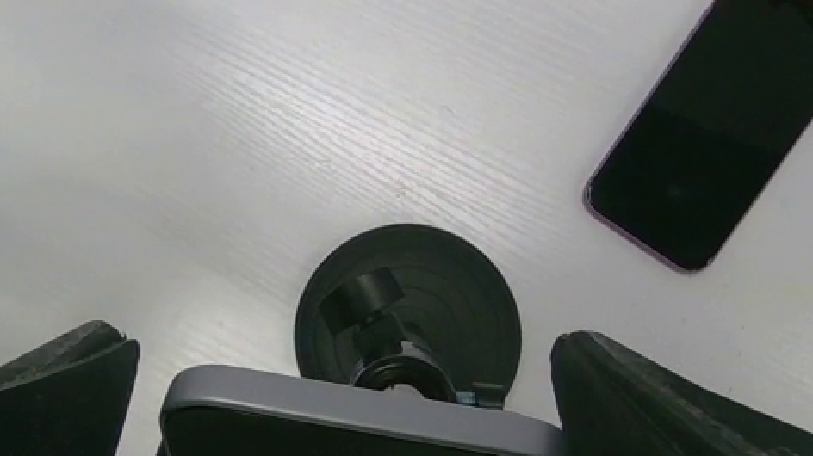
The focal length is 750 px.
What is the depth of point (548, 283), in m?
0.375
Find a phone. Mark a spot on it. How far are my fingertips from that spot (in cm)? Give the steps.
Where the fingertips would meet: pixel (340, 332), depth ≈ 14.9 cm
Phone: pixel (767, 55), depth ≈ 36.2 cm
Forward = object depth − fingertip depth = 36.2 − 14.9 = 21.3 cm
Right of the fingertips ≈ 20.6 cm
Down from the fingertips ≈ -10.9 cm
Distance = √(forward² + right² + down²) = √(21.3² + 20.6² + (-10.9)²) = 31.6 cm
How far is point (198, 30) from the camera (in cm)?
39.7
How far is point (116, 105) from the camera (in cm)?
40.0
